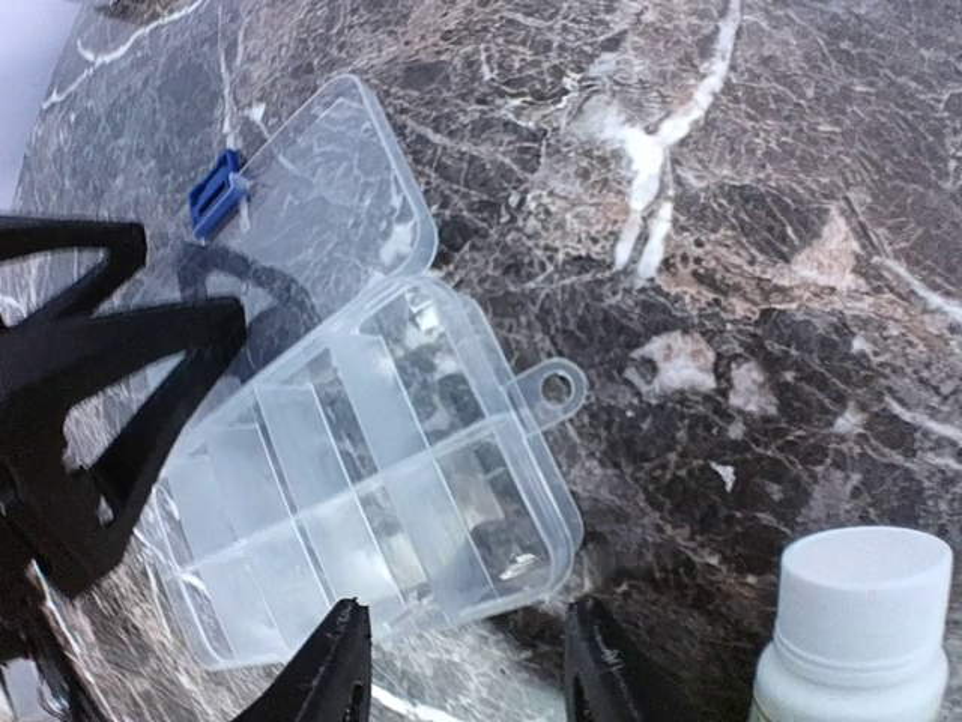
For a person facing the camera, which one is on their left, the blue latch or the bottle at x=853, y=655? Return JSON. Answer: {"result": "the bottle"}
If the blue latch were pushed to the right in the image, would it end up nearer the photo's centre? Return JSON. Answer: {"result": "yes"}
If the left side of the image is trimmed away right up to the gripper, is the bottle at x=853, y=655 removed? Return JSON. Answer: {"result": "no"}
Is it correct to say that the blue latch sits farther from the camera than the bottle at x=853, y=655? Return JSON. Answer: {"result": "yes"}
